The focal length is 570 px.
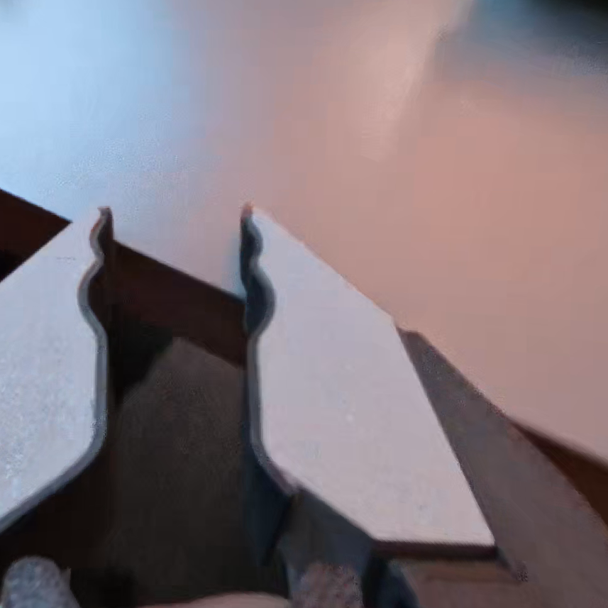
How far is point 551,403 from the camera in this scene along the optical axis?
14.0 centimetres

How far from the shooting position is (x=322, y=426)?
0.264ft

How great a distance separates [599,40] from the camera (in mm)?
241

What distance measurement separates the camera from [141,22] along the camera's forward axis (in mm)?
211

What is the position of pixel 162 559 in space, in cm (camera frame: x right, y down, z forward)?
(-20.2, 34.2, 76.6)

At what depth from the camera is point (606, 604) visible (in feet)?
0.225

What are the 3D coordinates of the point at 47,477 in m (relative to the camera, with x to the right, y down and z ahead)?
(-0.032, 0.021, 0.065)

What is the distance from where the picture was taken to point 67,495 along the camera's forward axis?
0.065 meters

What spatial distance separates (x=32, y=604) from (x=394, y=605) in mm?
38

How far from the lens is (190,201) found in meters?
0.158

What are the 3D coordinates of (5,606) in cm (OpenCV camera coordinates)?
(-3.1, 3.1, 5.5)

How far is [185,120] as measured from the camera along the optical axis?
0.589 feet

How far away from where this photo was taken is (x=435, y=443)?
82mm
